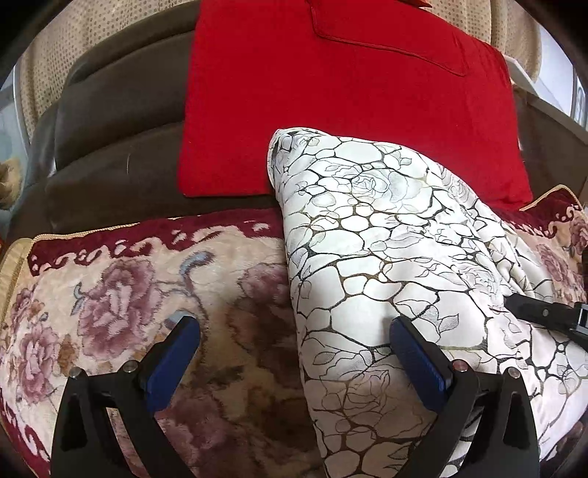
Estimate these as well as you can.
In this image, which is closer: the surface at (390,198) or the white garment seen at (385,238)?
The white garment seen at (385,238) is closer to the camera.

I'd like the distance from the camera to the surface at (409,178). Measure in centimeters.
Close to 17.2 cm.

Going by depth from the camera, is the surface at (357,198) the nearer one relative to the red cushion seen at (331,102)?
Yes

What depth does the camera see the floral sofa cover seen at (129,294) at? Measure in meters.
I'd say 0.194 m.

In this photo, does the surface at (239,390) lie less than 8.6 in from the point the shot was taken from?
Yes

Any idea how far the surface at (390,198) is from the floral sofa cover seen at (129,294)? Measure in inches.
Just about 10.7 in.

